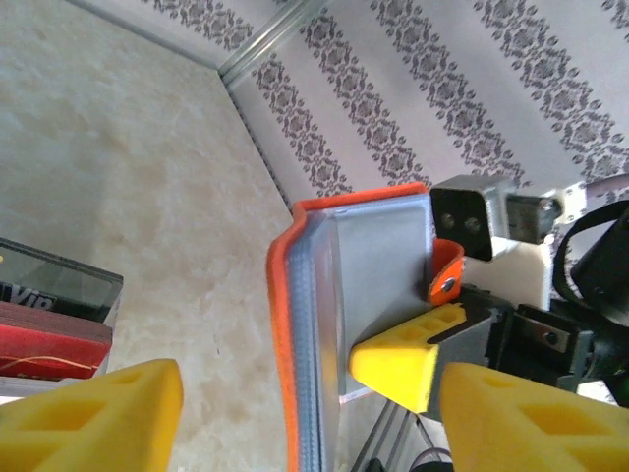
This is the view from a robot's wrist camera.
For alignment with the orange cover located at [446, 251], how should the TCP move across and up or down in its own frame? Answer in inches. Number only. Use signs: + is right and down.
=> +2.7, +0.8
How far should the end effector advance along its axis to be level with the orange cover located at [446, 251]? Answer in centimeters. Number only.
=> 10.6
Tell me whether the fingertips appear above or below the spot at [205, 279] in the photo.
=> below
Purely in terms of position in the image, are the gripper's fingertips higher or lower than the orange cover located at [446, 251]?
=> lower
